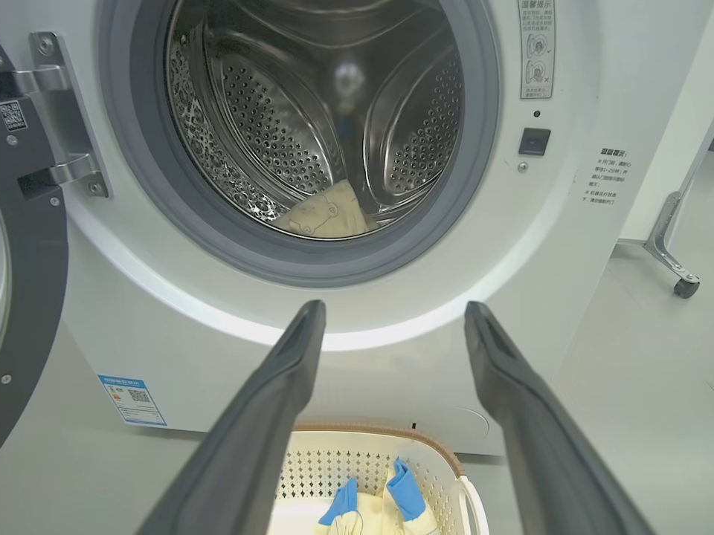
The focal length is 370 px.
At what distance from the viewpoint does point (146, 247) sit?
0.388 meters

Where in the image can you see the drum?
[266, 126]

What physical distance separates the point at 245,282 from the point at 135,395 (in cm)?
25.6

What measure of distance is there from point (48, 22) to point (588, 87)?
418mm

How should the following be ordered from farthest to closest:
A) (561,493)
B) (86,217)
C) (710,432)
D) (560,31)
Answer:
1. (710,432)
2. (86,217)
3. (560,31)
4. (561,493)

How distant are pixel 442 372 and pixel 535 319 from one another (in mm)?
129

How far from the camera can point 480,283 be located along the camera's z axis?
0.367m

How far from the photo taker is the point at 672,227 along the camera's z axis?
0.956 metres

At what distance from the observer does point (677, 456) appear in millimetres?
531

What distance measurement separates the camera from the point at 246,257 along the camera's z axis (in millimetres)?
384

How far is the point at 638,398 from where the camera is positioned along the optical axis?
0.622m

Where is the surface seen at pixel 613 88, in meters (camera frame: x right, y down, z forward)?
(0.189, -0.132, 0.245)

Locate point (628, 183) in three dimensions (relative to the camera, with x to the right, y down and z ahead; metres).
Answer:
(0.230, -0.072, 0.283)

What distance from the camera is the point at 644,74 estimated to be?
0.236 meters

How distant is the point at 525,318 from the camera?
0.378 meters

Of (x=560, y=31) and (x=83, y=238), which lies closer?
(x=560, y=31)

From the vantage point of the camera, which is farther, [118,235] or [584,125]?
[118,235]

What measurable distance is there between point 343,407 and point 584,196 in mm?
380
